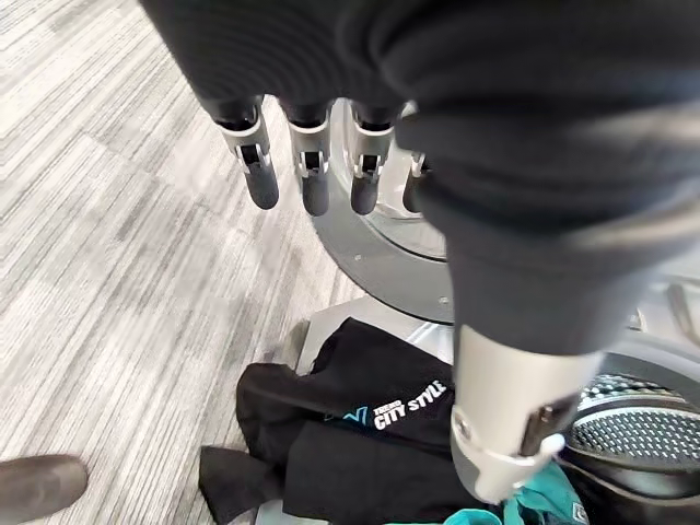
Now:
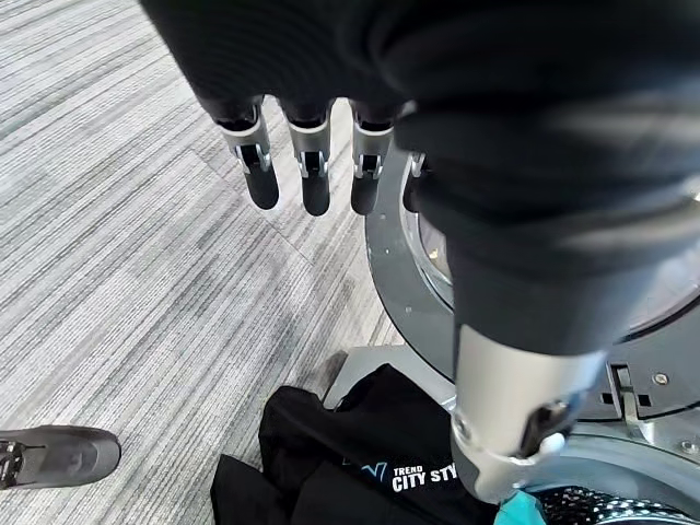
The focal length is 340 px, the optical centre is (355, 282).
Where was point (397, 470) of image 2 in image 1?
[377, 410]
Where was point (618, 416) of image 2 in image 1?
hidden
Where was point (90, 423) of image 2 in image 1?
[43, 450]
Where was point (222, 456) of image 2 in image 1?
[203, 448]
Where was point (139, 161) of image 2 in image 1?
[24, 154]
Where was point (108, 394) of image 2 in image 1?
[56, 415]
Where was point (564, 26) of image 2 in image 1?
on the gripper
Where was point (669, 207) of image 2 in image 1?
on the gripper
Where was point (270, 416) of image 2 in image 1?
[244, 397]
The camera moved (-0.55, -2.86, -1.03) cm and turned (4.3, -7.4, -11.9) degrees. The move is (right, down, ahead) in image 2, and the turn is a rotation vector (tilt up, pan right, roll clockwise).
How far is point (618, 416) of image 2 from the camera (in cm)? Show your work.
Same point in image 1: hidden, so can't triangulate
Depth by eye ~ 30.3 cm
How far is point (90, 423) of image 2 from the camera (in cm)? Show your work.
Same point in image 1: (43, 450)
Lens distortion: small
Without the rotation = (43, 450) rotated by (-4.3, 7.4, 11.9) degrees = (81, 403)
Disparity in y = 403 - 423 = -20 px
Pixels from centre = 403 - 282 = 121 px
Depth = (focal length * move down - pixels from centre * move ahead) / disparity = (340 * (-2.86) - 121 * (-1.03)) / (-20) = (-972.4 - (-124.63)) / (-20) = -847.77 / (-20) = 42.4 cm
